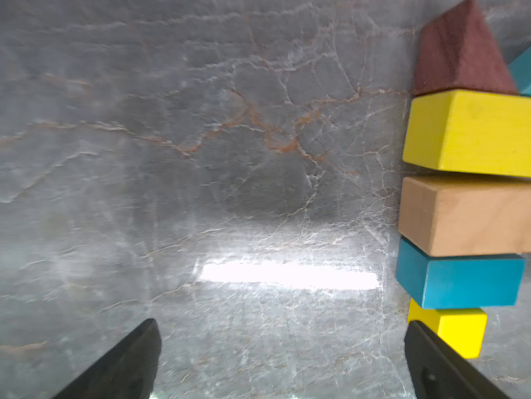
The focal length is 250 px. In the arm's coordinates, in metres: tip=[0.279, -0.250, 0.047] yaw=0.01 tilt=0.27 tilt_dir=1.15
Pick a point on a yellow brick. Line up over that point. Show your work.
Yellow brick: pixel (473, 131)
Spot straight below the gripper: (270, 272)
Gap right in the image ≈ 0.078 m
Gap up in the image ≈ 0.069 m
Image right, in the arm's axes = (cos(yaw), sin(yaw)) = (cos(0.01), sin(0.01)) = (1.000, 0.010)
Image up, in the arm's axes = (-sin(yaw), cos(yaw)) = (-0.010, 1.000)
Move = gap right × image right + gap up × image up = 0.078 × (1.000, 0.010) + 0.069 × (-0.010, 1.000) = (0.077, 0.070) m
New position = tip + move = (0.279, -0.250) + (0.077, 0.070) = (0.356, -0.180) m
Length of the move = √(0.077² + 0.070²) = 0.104 m
Already lined up (within 0.02 m)? 0.104 ≥ 0.02, so no
